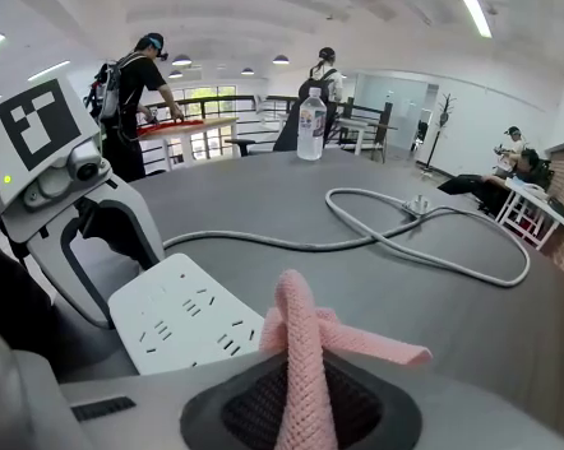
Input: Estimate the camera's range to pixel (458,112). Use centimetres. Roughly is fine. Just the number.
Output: 287
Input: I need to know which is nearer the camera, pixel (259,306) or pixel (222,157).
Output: pixel (259,306)
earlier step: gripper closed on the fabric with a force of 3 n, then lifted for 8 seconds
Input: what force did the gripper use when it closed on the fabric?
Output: it closed with a force of 3 n.
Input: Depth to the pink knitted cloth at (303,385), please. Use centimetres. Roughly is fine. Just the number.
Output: 6
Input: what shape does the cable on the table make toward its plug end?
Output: it curves around into a big loose loop.
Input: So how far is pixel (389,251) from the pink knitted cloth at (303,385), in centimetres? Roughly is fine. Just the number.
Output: 21
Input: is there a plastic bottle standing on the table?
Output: yes, near the far edge
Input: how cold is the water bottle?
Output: can't tell from a photo
